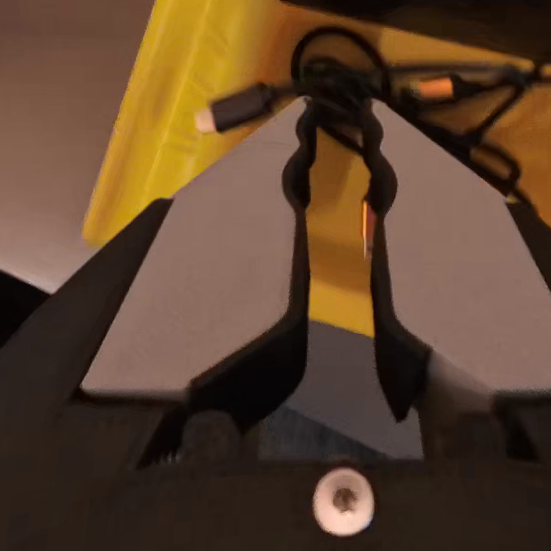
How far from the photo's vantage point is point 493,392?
0.066 meters

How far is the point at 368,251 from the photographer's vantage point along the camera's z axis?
0.263 m

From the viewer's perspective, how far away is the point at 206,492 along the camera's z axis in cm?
5.8

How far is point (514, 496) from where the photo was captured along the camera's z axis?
2.13 inches

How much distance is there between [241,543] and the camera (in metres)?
0.055

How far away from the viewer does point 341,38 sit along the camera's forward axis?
0.251m

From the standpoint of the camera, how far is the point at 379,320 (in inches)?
3.04

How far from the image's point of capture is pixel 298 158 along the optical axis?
0.344 ft

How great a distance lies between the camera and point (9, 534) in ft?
0.204
